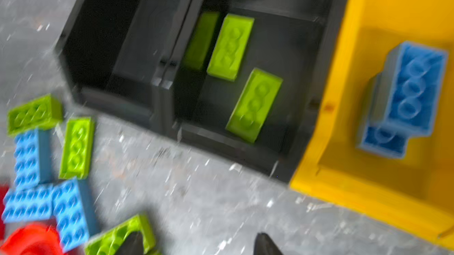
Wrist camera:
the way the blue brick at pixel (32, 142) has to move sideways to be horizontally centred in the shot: right.
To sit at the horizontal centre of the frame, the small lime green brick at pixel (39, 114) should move right.
